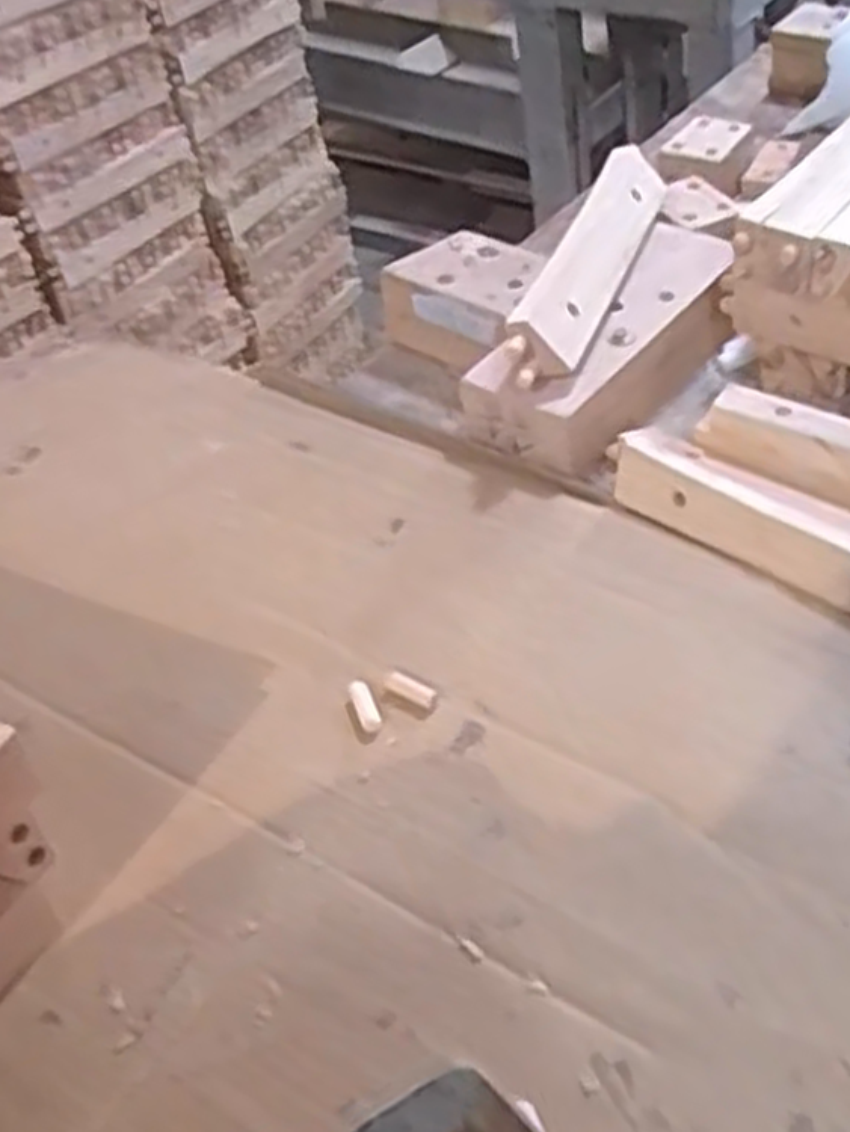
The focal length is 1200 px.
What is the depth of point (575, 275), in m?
0.810
